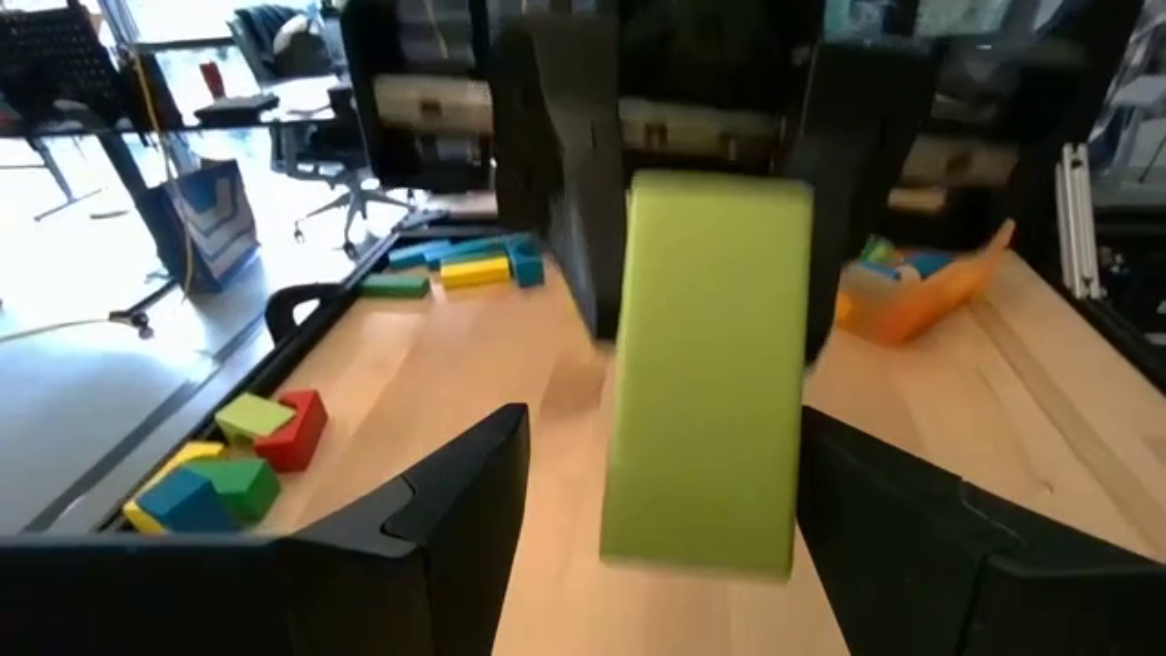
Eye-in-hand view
Relative to the light green block seen at (711, 354), is the light-green block seen at (252, 416) on the left or the right in the image?
1) left
2) right
1
Which horizontal direction in the frame leads the red block seen at (285, 447) to the light green block seen at (711, 354)?
1) left
2) right
2
With fingers that open to 63 mm, is the light green block seen at (711, 354) too wide for the gripper to close around it?
1) No
2) Yes
1
